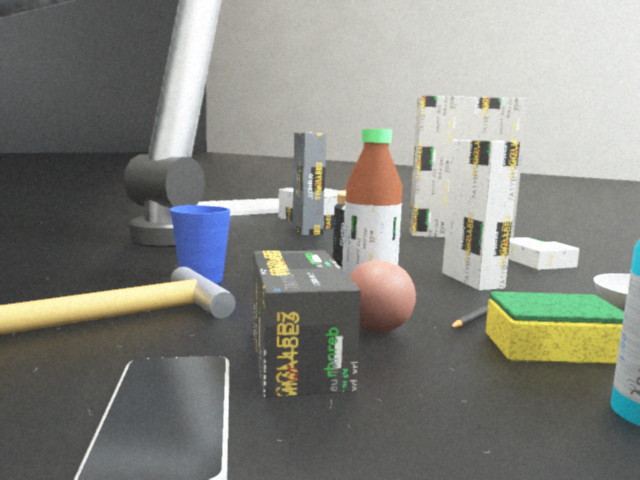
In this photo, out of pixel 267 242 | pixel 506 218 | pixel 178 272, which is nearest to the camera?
pixel 178 272

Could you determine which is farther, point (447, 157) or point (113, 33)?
point (113, 33)

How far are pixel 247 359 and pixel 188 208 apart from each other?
286mm

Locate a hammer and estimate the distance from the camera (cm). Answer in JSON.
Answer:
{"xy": [118, 303], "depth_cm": 49.5}

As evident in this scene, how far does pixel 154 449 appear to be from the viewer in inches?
11.20

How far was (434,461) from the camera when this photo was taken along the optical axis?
29.6cm

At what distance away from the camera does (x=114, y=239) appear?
86.0 centimetres

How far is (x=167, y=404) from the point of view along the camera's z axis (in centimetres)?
33.2

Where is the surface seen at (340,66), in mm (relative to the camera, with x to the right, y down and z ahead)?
(146, -1237, 3740)

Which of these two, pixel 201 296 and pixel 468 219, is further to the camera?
pixel 468 219

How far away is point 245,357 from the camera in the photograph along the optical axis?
425 millimetres

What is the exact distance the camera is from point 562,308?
0.444 meters

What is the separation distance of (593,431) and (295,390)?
0.193 metres

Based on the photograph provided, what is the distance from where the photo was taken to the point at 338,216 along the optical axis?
2.383 ft

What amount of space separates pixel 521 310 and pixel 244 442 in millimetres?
254

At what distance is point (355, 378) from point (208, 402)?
103 millimetres

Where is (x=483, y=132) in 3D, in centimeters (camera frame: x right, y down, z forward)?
(29.1, -19.1, 93.3)

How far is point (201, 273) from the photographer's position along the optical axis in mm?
615

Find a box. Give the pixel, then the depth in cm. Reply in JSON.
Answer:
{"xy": [480, 212], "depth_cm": 62.7}
